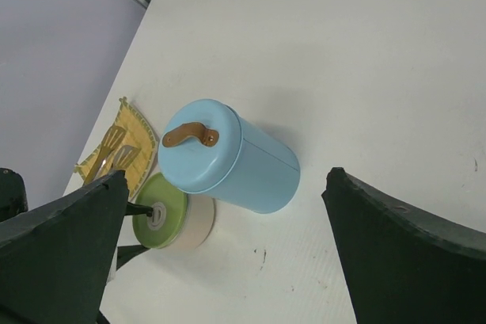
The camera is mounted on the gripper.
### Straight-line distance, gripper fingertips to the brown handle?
21.5 cm

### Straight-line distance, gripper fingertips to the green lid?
37.9 cm

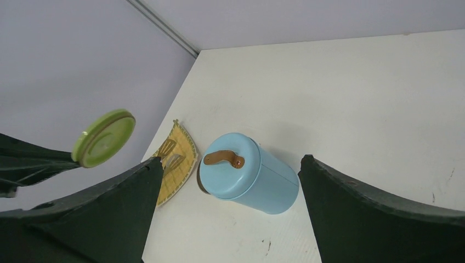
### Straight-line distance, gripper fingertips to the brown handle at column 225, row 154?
20.4 cm

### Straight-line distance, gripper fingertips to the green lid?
30.0 cm

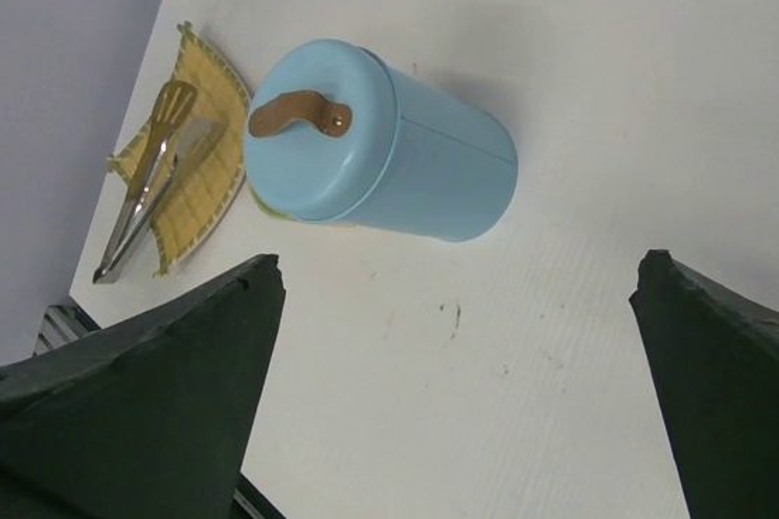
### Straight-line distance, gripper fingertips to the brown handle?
20.9 cm

